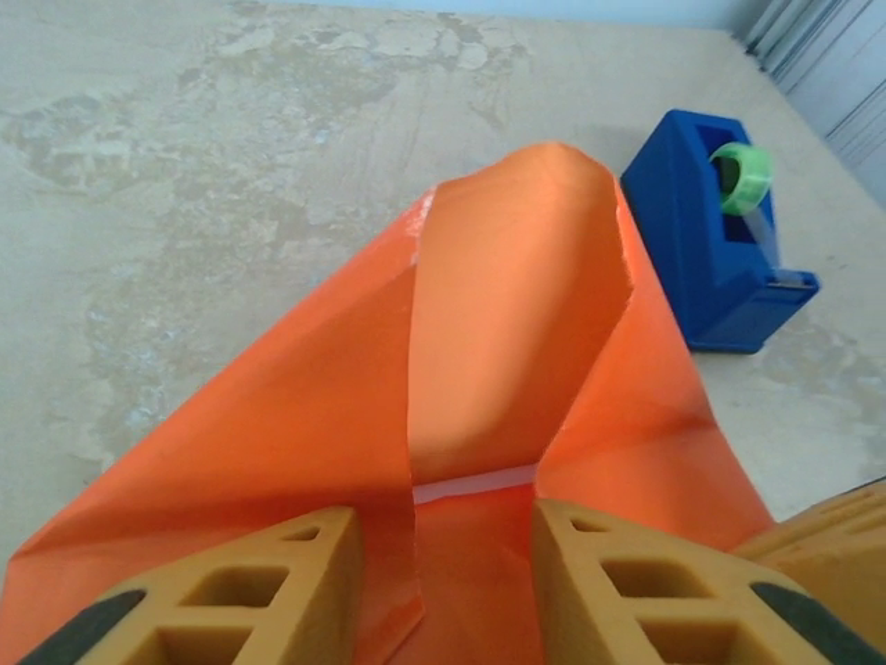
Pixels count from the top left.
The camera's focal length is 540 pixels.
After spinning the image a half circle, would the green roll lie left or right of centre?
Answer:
left
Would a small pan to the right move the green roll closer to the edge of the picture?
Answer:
no
